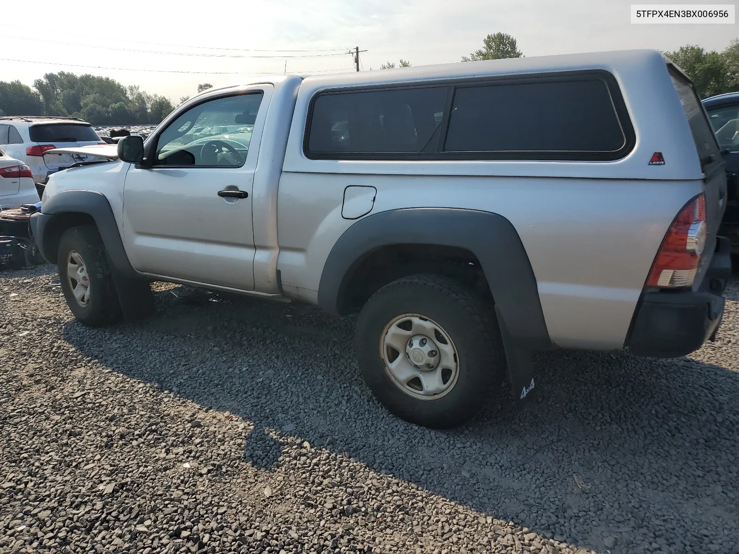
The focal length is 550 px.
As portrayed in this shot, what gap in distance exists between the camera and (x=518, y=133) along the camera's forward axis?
2.70 metres

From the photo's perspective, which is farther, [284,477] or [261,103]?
[261,103]

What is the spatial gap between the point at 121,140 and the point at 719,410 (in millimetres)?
4231

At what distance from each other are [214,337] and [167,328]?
0.50 m

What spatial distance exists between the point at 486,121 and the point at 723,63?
152 ft

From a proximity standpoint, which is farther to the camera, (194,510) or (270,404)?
(270,404)

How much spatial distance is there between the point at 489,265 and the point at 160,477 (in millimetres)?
1914

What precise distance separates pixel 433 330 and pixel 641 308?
1.00 metres

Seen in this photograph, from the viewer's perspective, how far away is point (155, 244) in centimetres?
406

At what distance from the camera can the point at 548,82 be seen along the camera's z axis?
2623 millimetres

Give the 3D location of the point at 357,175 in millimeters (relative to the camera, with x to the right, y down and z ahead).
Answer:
(-66, -569, 3086)

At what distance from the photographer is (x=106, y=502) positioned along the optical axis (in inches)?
100.0

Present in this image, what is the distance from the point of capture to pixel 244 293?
12.4 feet

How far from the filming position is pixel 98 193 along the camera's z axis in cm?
432

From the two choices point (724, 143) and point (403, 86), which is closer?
point (403, 86)

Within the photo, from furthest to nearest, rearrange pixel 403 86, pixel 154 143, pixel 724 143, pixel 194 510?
pixel 724 143, pixel 154 143, pixel 403 86, pixel 194 510

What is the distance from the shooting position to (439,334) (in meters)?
2.93

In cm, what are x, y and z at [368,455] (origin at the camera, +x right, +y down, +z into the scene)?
(0, 93, 287)

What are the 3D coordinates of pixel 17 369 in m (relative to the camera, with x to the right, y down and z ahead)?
(-2.53, 0.67, 3.97)

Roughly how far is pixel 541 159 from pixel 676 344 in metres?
1.02

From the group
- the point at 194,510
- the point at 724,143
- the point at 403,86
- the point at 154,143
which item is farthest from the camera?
the point at 724,143

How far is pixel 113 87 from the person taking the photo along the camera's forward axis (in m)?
77.3

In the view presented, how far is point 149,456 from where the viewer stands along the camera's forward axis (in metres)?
2.88
